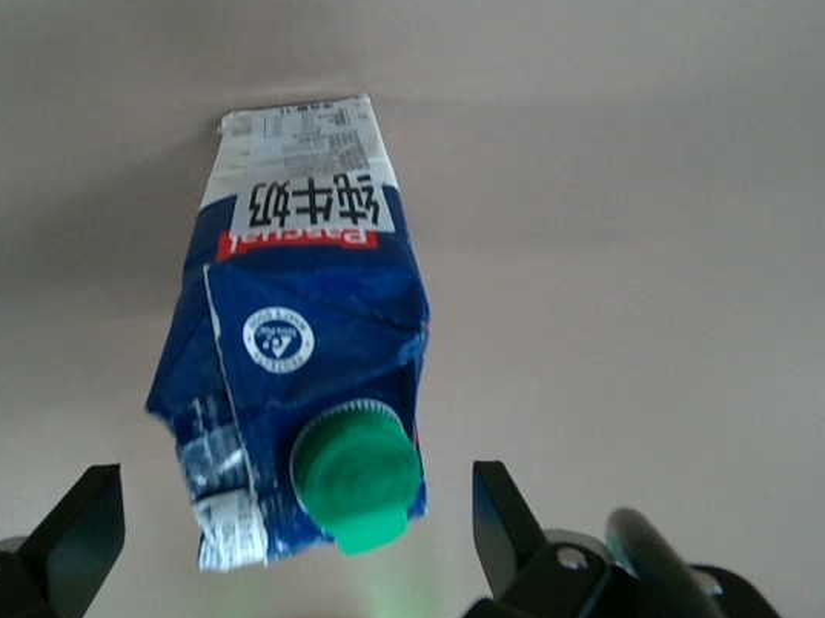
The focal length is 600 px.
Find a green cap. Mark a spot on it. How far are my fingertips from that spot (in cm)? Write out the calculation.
Where the fingertips would meet: pixel (297, 472), depth ≈ 16.4 cm
Green cap: pixel (355, 460), depth ≈ 13.9 cm
Forward = object depth - fingertip depth = 13.9 - 16.4 = -2.5 cm
Right of the fingertips ≈ 1.5 cm
Down from the fingertips ≈ -1.2 cm
Straight-line distance = sqrt(forward^2 + right^2 + down^2) = sqrt((-2.5)^2 + 1.5^2 + (-1.2)^2) = 3.2 cm
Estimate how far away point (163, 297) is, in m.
0.353
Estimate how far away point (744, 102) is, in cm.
32.1
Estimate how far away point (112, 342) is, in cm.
36.6
